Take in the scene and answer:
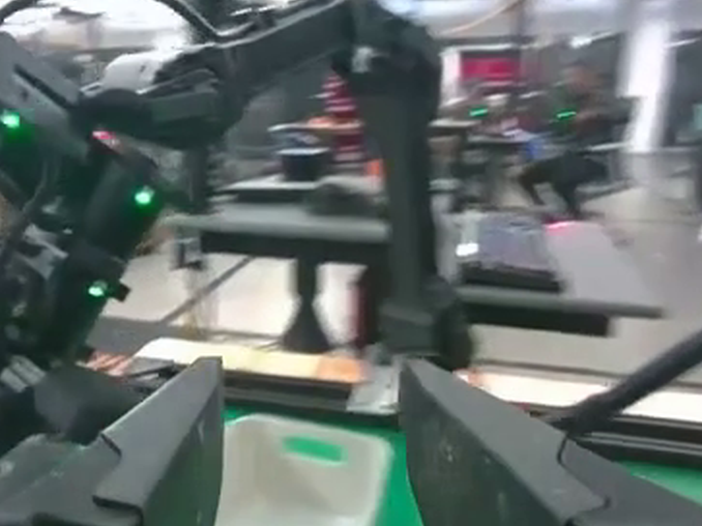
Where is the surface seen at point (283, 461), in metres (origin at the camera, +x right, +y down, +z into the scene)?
(-0.061, 0.175, 0.548)

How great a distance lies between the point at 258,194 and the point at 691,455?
0.82 meters

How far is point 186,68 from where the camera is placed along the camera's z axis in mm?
354

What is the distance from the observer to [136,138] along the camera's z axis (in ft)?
1.14

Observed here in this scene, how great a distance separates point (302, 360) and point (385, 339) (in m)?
0.20

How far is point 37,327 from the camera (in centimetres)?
31.9

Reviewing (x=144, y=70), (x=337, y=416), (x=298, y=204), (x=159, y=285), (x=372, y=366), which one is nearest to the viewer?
(x=144, y=70)

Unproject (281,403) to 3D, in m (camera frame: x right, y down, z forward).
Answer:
(-0.082, 0.163, 0.720)

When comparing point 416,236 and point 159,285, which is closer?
point 416,236

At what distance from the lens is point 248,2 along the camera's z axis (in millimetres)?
1053

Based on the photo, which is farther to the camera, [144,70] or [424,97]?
[424,97]

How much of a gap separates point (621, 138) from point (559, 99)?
1.571 ft

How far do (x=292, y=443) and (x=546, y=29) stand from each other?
4.58 meters

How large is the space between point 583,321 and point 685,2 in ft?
14.15

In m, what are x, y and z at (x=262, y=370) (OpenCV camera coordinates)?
(-0.116, 0.138, 0.798)

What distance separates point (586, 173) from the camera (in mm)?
4153

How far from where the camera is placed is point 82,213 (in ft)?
1.08

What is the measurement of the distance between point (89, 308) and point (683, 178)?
487.5 centimetres

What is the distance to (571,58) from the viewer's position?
4.56 m

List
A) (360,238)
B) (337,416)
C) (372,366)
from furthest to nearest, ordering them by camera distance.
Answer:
(360,238)
(372,366)
(337,416)

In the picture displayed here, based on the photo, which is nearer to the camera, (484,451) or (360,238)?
(484,451)

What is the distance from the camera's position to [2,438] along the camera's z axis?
0.32 meters

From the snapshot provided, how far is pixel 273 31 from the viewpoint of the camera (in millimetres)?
424
